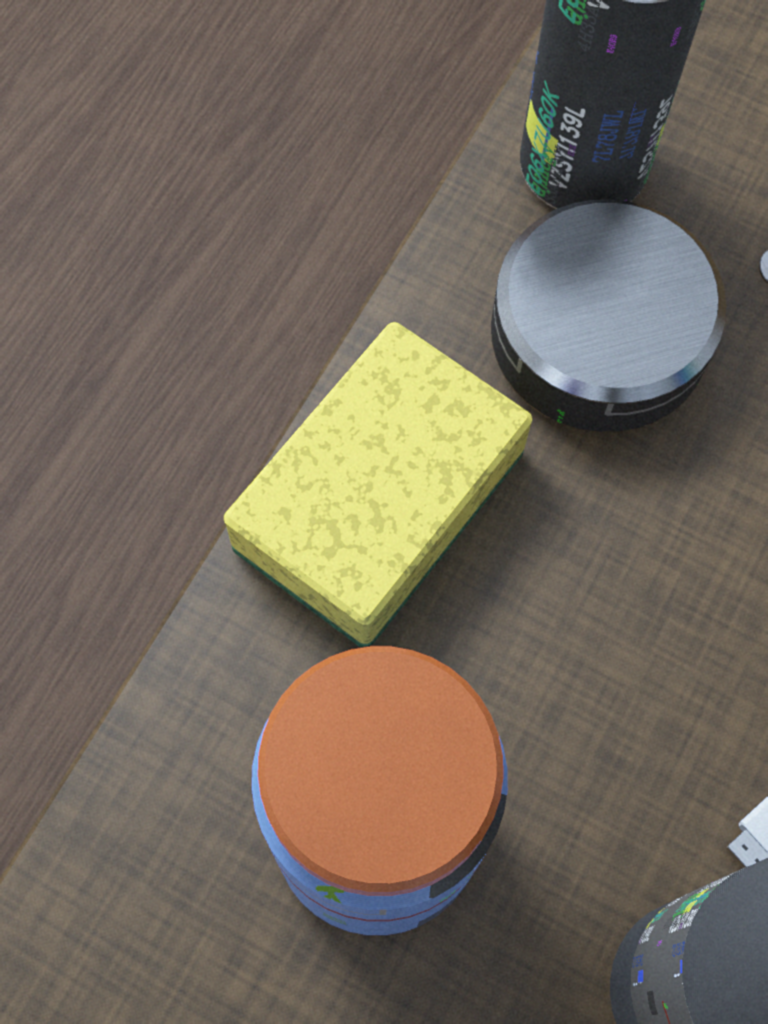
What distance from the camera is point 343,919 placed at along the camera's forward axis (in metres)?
0.431

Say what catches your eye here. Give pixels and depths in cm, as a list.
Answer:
- jar (379, 788): 37.2 cm

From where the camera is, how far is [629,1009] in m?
0.440

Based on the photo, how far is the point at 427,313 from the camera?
559mm

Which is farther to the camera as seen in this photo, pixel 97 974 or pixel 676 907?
pixel 97 974

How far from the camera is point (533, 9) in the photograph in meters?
1.401

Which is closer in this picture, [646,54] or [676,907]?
[676,907]

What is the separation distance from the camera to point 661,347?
20.32 inches

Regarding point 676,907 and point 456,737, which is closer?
point 456,737

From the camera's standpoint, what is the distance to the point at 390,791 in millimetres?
372

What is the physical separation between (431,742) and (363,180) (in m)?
1.024

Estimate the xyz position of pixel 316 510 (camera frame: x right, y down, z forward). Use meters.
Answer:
(-0.023, -0.001, 0.493)

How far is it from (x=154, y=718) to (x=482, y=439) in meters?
0.152

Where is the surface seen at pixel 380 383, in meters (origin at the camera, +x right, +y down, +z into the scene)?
(-0.001, -0.046, 0.510)

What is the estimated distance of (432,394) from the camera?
0.509 meters

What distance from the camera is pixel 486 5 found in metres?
1.402

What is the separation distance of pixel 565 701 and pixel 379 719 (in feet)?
0.472
